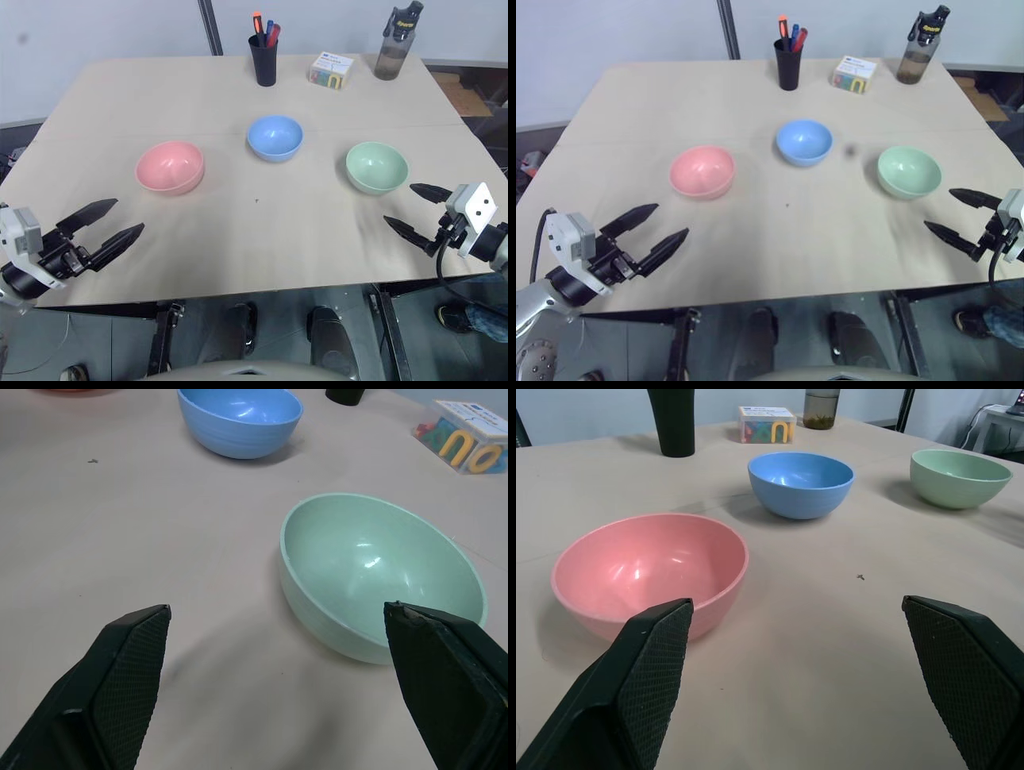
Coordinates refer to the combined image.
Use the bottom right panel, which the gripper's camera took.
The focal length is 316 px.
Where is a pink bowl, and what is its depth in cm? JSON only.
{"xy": [649, 573], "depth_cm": 28.0}
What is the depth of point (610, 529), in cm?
25.9
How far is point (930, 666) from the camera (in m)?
0.087
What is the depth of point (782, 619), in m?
0.259
